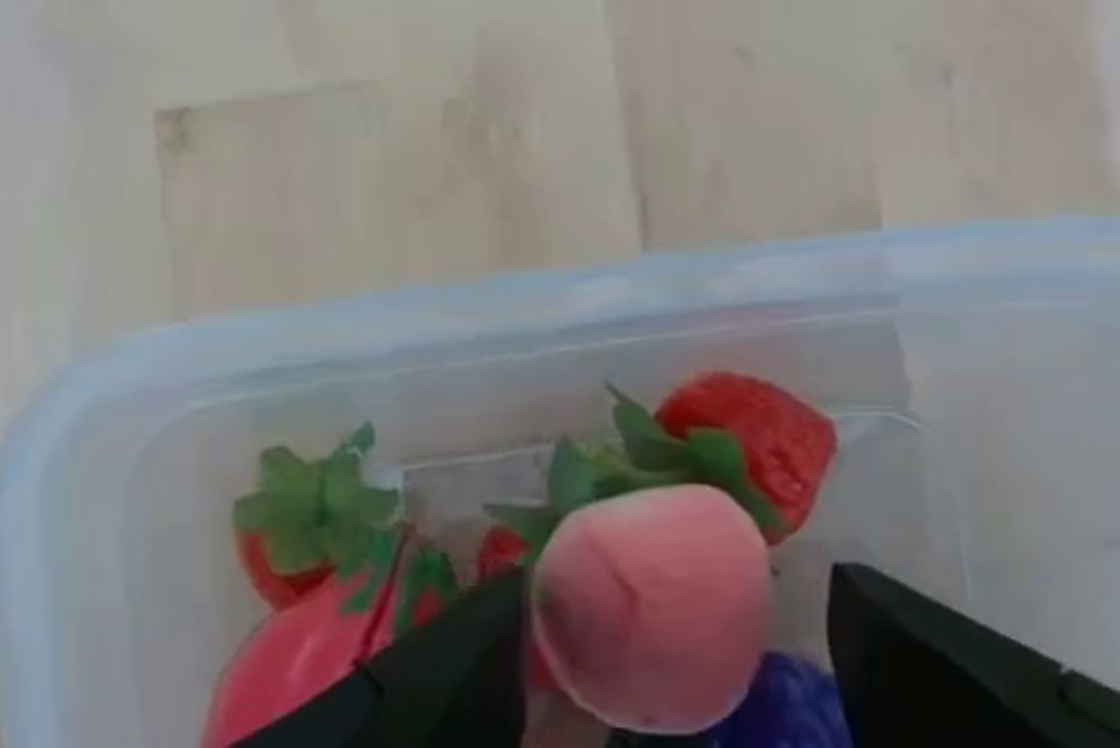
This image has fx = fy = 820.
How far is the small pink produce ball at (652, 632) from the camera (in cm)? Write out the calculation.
Actual size ≈ 3.2 cm
Edges: (652, 490), (652, 731)
Size in pixels = 731 - 490 = 241 px
Distance = focal length · actual size / size in pixels = 820 · 3.2 / 241 = 10.9 cm
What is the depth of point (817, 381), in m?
0.161
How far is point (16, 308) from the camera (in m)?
0.164
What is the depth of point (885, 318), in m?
0.162
